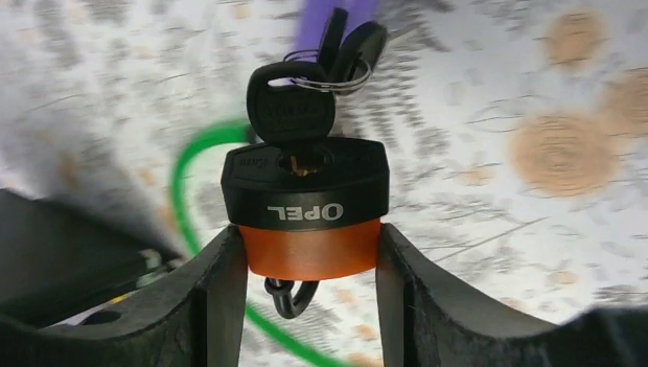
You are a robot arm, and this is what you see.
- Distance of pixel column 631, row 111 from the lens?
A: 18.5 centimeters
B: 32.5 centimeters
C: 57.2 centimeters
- A
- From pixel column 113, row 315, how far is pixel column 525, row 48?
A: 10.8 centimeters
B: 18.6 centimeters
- B
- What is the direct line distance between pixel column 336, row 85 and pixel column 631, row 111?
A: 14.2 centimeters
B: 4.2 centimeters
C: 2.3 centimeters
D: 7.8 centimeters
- A
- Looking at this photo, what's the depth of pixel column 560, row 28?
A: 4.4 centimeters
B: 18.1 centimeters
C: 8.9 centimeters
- B
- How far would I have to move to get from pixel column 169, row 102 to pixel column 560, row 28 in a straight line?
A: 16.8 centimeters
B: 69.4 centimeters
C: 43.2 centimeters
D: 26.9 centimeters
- D
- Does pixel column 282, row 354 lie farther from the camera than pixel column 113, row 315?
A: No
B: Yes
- B
